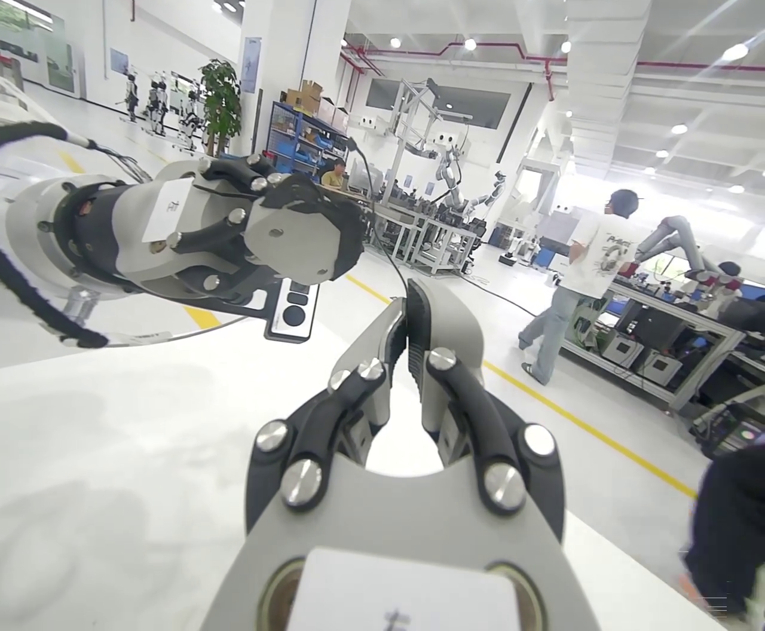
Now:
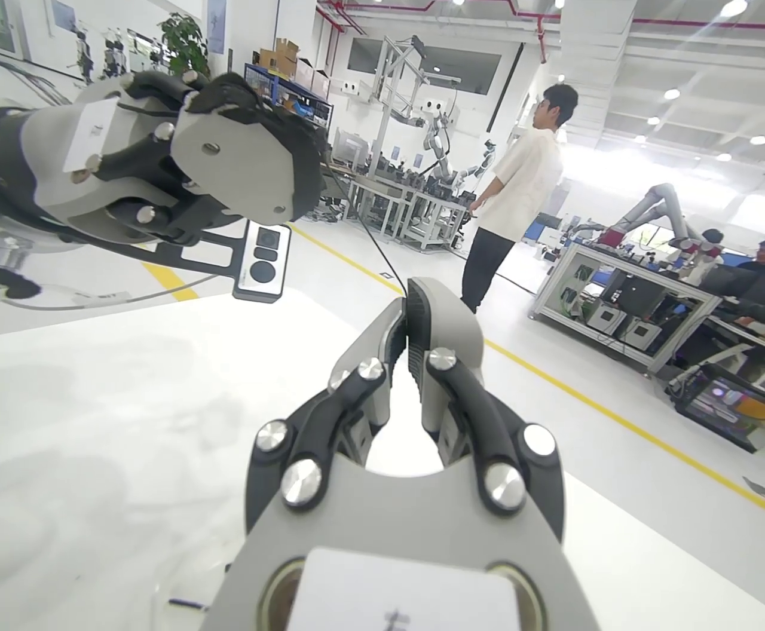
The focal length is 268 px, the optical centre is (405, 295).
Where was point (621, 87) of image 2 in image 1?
[628, 123]
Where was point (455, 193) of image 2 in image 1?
[466, 221]
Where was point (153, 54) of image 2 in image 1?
[191, 92]
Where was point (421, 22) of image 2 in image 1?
[435, 65]
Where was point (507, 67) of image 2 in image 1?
[516, 104]
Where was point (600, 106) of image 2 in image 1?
[608, 140]
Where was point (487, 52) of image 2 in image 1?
[497, 91]
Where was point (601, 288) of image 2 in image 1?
[616, 318]
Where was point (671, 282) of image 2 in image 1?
[689, 315]
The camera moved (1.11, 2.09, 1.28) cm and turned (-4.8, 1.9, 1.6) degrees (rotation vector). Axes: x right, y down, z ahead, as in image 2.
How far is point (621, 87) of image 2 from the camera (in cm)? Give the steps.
Same point in image 1: (628, 123)
Lens distortion: small
With the camera's turn undone = (628, 123) rotated by (4.8, -1.9, -1.6) degrees = (621, 88)
Shift in y = 88 - 87 = 1 px, too small to triangulate
Estimated depth ~ 487.3 cm
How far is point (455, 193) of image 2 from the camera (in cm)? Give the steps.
Same point in image 1: (466, 221)
Lens distortion: small
With the camera's turn undone = (466, 221) rotated by (4.8, -1.9, -1.6) degrees = (456, 195)
Shift in y = 195 - 193 = 2 px, too small to triangulate
Estimated depth ~ 428.6 cm
